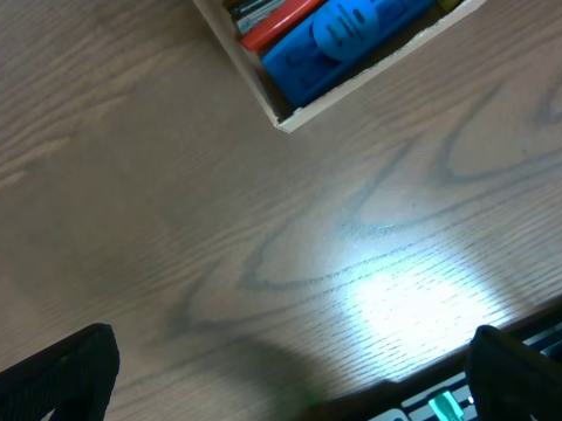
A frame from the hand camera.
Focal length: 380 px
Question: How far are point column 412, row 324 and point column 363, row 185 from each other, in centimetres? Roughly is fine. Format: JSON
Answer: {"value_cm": 14}

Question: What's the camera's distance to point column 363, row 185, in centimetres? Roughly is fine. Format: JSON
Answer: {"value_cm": 35}

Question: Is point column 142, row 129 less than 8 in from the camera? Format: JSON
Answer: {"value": false}

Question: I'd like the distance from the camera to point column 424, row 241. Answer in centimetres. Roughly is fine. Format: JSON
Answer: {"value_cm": 35}

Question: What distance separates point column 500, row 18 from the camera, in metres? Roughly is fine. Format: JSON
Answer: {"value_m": 0.32}

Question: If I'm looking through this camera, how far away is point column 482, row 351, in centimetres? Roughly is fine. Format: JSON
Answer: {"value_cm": 9}

